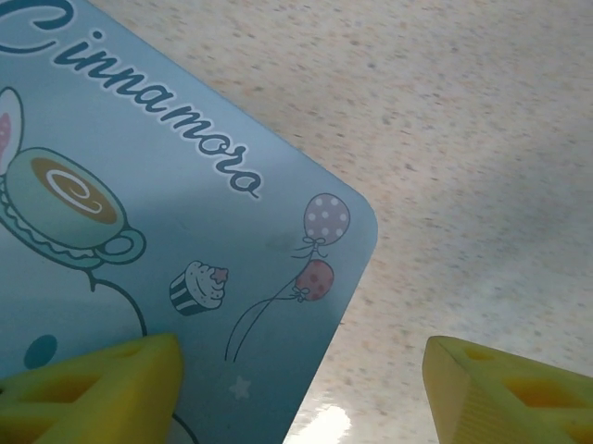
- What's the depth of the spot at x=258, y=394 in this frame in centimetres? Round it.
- Looks like 10 cm.
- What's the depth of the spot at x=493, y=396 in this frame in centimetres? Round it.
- Looks like 6 cm.
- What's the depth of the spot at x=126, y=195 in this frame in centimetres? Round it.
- Looks like 9 cm.
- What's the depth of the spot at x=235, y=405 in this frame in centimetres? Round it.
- Looks like 9 cm.
